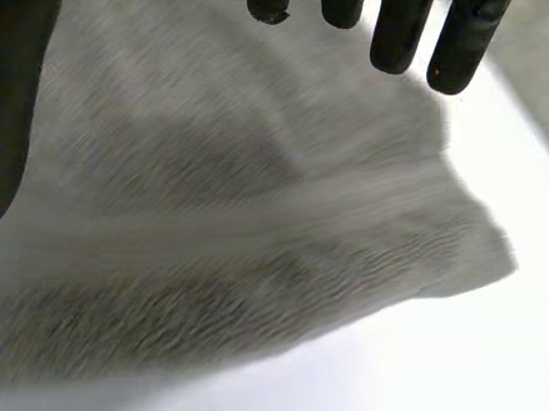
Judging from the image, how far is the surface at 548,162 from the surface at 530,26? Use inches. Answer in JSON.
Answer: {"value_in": 6.6}
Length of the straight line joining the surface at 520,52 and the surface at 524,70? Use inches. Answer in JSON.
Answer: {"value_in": 0.9}
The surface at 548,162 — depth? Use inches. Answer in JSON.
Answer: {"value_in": 22.1}
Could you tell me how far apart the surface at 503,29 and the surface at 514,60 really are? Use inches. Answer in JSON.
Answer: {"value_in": 1.7}
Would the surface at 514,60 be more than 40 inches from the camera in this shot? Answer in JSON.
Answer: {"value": false}
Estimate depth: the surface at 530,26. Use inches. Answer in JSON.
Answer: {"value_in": 23.2}
